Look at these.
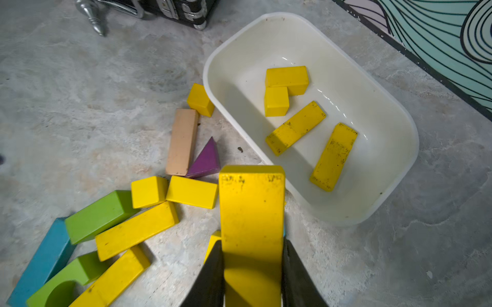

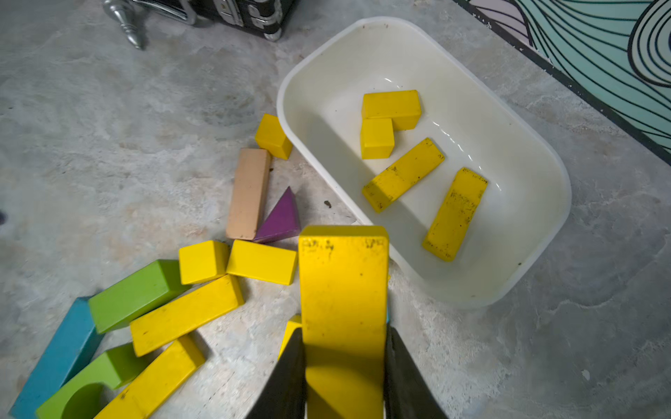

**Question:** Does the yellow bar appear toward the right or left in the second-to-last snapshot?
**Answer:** right

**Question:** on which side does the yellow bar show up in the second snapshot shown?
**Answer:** right

